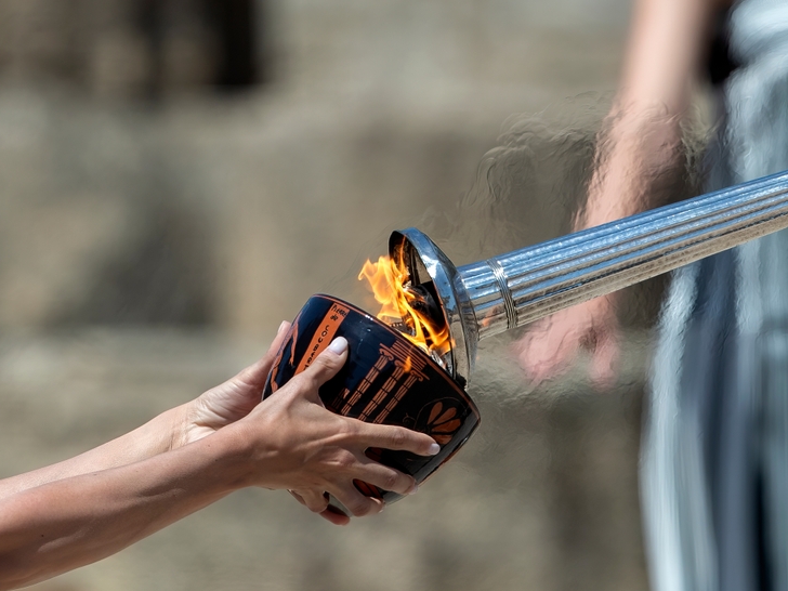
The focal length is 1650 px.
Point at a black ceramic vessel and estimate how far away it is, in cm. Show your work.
Pixel: (379, 383)
Edges: (297, 318), (459, 446)
Span in pixels = √((459 - 297)² + (446 - 318)²) = 206 px
True span ≈ 16.2 cm
Depth = focal length · true span / span in pixels = 1650 · 16.2 / 206 = 129.8 cm
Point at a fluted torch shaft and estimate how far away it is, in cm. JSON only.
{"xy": [692, 231], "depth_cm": 141.4}
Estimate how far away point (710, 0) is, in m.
1.674
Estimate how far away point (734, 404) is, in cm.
165.8
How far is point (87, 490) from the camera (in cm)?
127.8
